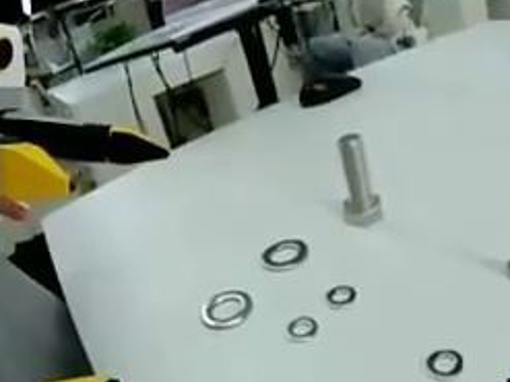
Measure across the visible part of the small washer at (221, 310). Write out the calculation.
Physical size ≈ 3.3 cm
Edges: (203, 317), (250, 301)
Size in the image = √((250 − 203)² + (317 − 301)²) = 50 px
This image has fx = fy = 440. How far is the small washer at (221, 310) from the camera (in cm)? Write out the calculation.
Depth = focal length × physical size ÷ size in the image = 440 × 3.3 ÷ 50 = 29.0 cm
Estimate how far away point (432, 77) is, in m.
0.663
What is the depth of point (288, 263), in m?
0.311
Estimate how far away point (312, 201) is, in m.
0.385
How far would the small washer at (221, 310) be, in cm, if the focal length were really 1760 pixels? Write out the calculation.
Depth = focal length × physical size ÷ size in the image = 1760 × 3.3 ÷ 50 = 116.2 cm
